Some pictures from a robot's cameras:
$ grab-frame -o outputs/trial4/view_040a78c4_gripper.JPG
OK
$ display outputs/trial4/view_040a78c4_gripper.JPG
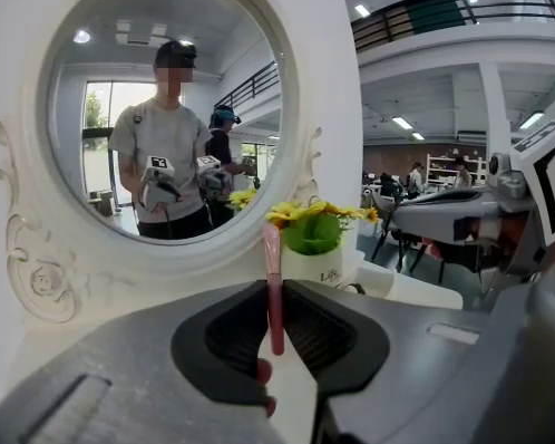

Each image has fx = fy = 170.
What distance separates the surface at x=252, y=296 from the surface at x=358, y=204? 70.7 centimetres
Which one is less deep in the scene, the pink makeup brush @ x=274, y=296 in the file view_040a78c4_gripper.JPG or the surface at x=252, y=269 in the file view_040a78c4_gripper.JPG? The pink makeup brush @ x=274, y=296 in the file view_040a78c4_gripper.JPG
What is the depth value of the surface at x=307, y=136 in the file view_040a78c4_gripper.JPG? 34.8 centimetres
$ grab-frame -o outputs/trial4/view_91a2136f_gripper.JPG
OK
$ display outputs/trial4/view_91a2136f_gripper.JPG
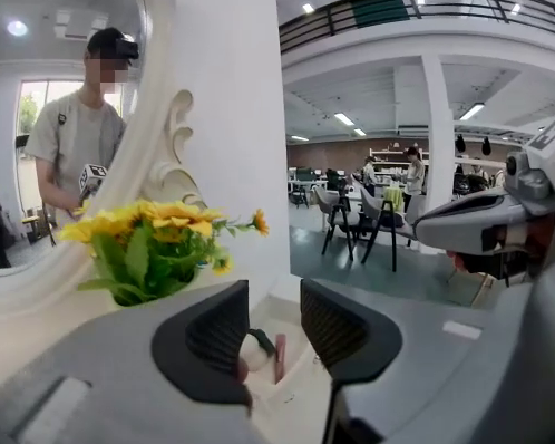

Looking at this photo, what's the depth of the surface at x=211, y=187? 30.6 centimetres
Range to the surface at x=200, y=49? 20.5 centimetres
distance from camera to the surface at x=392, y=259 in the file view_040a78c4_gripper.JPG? 183.2 centimetres
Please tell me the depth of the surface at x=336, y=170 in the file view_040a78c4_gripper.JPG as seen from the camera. 49.5 centimetres
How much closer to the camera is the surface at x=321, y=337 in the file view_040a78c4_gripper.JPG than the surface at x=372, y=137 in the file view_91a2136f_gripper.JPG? 421.0 centimetres
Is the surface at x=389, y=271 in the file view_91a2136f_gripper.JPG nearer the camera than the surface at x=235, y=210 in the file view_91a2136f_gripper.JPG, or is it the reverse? The surface at x=235, y=210 in the file view_91a2136f_gripper.JPG
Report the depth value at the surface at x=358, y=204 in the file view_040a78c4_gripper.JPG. 68.9 centimetres
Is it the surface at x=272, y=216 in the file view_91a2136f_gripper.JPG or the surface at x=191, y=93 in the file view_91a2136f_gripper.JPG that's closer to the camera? The surface at x=191, y=93 in the file view_91a2136f_gripper.JPG
